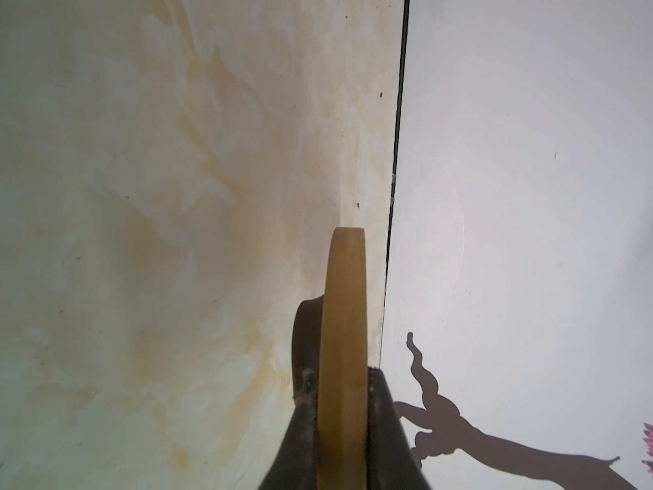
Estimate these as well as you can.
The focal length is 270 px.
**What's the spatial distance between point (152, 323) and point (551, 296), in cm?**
Around 34.1 cm

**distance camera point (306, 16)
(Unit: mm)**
Around 148 mm

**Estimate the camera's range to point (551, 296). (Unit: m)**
Around 0.272 m

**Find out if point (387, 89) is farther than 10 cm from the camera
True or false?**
True

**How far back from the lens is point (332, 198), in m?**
Around 0.203 m

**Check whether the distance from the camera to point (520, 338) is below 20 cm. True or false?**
False

